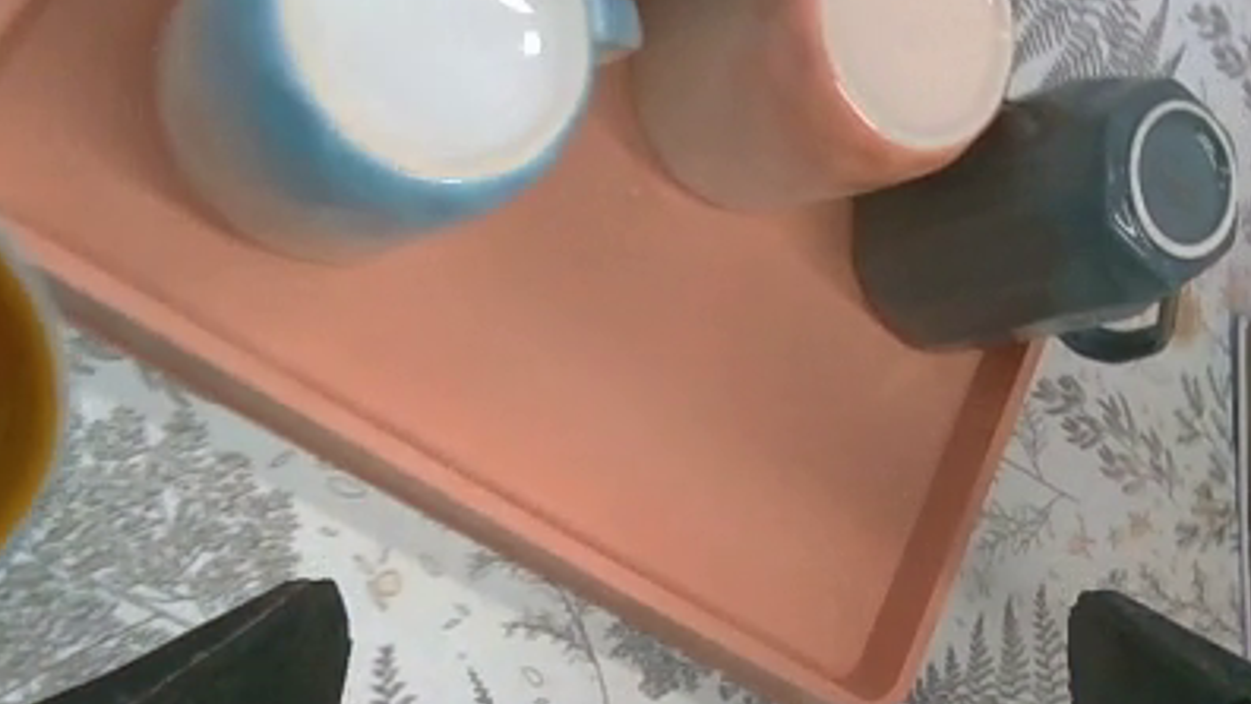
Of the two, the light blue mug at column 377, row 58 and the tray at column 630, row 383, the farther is the tray.
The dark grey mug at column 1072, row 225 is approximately 3 in in width.
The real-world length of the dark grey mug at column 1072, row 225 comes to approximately 5 in.
